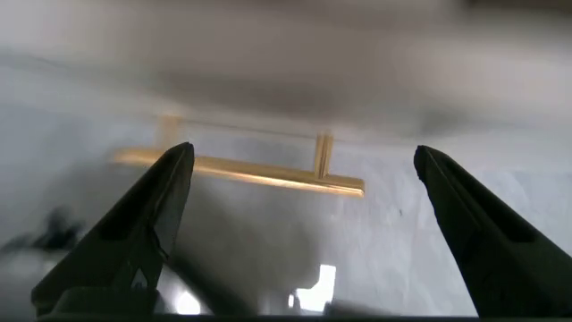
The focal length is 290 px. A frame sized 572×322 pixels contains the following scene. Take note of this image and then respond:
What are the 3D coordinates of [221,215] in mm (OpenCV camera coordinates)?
(-126, 109, 579)

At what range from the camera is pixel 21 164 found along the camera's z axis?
1.985 ft

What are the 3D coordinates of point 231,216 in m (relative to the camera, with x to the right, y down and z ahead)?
(-0.106, 0.112, 0.578)

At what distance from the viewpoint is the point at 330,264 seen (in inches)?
22.57

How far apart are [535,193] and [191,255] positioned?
2.219 ft

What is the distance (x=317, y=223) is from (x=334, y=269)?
99mm

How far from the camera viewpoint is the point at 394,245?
22.24 inches

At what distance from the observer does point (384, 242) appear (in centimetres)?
56.6

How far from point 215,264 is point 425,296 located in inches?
16.38

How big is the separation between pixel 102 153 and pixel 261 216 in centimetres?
35.0

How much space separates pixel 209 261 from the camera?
58.2 centimetres

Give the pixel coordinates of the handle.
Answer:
(241,170)

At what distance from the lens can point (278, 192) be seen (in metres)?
0.578

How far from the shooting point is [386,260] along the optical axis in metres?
0.567

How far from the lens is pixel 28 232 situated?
1.984 feet
